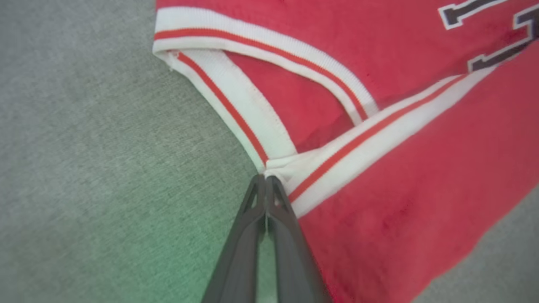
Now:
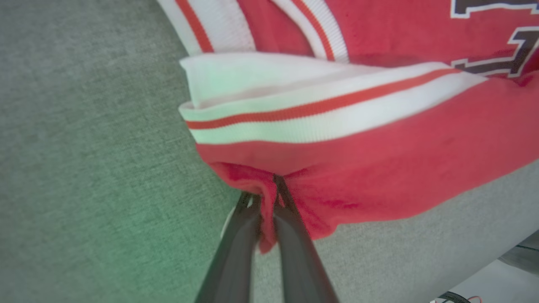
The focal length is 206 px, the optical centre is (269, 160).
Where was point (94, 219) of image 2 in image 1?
[193, 273]
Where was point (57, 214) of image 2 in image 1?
[165, 274]
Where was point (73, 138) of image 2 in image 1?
[173, 208]
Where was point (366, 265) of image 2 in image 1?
[458, 283]
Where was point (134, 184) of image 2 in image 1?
[220, 237]
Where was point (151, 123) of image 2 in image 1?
[226, 185]
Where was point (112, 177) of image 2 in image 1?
[203, 234]
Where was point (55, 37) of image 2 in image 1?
[155, 140]
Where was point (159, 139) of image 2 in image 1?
[234, 195]
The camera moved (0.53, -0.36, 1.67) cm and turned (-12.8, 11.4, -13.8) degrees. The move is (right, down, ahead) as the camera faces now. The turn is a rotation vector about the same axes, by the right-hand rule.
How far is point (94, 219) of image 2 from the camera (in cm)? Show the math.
Match in image 1: (193, 273)
Lens distortion: too large to triangulate
Estimated depth ≈ 8.2 cm
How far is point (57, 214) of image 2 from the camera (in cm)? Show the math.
Match in image 1: (165, 274)
Lens distortion: too large to triangulate
Estimated depth ≈ 7.8 cm
